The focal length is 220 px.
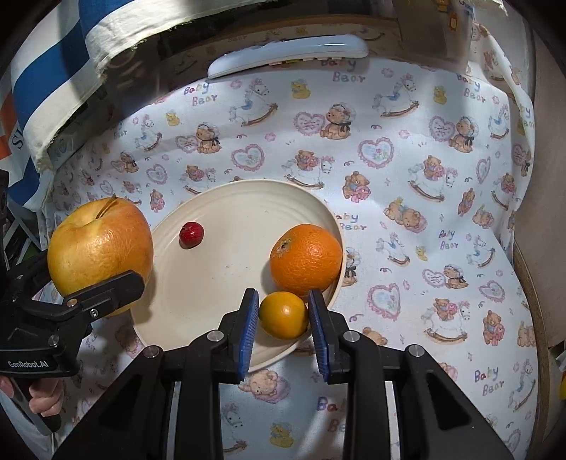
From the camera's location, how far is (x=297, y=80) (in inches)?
5.83

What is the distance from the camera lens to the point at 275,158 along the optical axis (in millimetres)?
215

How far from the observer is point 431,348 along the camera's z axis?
12.1 centimetres

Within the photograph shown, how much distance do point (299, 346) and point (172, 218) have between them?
0.618ft

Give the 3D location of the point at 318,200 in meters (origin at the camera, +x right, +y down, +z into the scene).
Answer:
(0.032, -0.034, 0.191)

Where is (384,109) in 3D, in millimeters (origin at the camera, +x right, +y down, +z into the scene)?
(92, -117, 156)

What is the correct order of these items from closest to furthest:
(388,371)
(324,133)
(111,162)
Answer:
(388,371) < (324,133) < (111,162)

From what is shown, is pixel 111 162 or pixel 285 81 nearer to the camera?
pixel 285 81

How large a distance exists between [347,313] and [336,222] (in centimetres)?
7.2

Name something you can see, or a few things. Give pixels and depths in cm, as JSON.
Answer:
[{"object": "white remote", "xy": [287, 53], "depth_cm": 12.4}, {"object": "small yellow-orange fruit", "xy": [283, 315], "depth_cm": 11.2}, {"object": "small red fruit", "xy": [191, 234], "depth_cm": 20.5}, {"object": "apple", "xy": [101, 244], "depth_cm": 9.1}, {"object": "cream plate", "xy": [219, 269], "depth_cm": 18.8}]

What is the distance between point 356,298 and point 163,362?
0.135m

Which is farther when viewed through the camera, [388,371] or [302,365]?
[302,365]

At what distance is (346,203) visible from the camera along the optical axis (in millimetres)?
223

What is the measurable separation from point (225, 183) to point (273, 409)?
23.3 cm

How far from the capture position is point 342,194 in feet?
0.738

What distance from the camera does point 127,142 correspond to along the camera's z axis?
0.202 m

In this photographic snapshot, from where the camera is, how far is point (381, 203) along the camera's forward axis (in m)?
0.215

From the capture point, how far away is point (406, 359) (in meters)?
0.061
